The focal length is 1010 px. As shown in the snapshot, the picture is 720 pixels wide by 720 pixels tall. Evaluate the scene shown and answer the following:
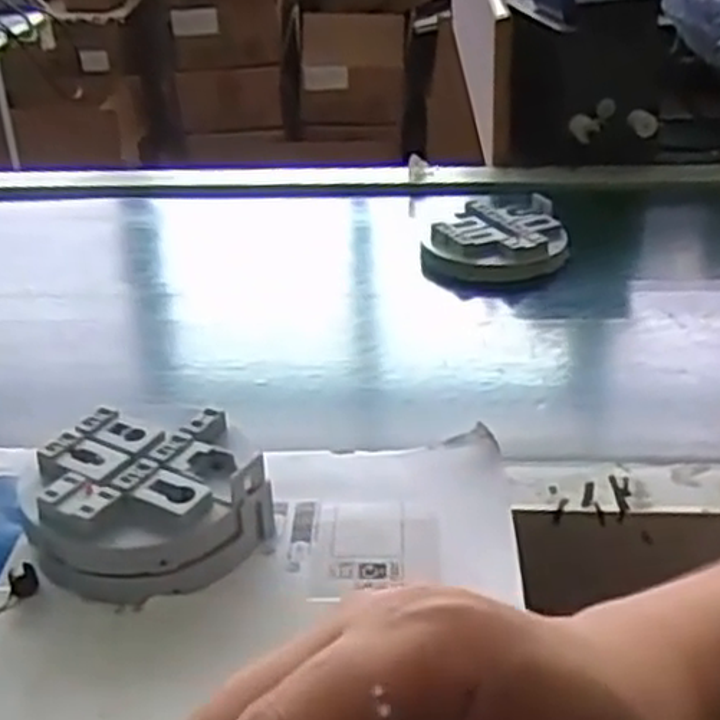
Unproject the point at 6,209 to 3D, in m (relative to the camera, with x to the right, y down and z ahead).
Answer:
(-0.311, -0.133, 0.876)

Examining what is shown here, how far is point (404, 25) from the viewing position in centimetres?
250.0

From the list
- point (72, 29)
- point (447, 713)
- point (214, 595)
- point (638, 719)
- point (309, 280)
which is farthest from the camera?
point (72, 29)

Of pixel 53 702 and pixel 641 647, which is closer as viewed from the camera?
pixel 641 647

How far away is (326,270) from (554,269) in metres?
0.31

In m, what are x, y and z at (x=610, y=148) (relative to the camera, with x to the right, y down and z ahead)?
(0.218, -0.185, 0.891)

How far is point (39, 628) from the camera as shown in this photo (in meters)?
0.40

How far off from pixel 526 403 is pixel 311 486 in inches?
24.42

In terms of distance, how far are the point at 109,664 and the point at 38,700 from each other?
0.03 metres

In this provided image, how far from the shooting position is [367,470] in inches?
19.89

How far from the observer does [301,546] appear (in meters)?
0.45

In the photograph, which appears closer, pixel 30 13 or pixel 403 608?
pixel 403 608

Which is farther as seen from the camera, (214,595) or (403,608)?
(214,595)

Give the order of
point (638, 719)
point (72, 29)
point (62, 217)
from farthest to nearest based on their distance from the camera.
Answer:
point (72, 29) → point (62, 217) → point (638, 719)

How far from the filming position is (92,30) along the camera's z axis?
2.48 meters

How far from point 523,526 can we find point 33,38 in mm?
1332

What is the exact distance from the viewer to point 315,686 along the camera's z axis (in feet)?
0.62

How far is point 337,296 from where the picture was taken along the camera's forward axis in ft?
3.31

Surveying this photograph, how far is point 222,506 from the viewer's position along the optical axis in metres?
0.43

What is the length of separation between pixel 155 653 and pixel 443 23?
7.609 feet

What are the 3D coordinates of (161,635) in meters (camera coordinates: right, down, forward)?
(-0.079, 0.110, 0.405)

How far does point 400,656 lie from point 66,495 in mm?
261

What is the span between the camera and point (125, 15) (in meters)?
2.53
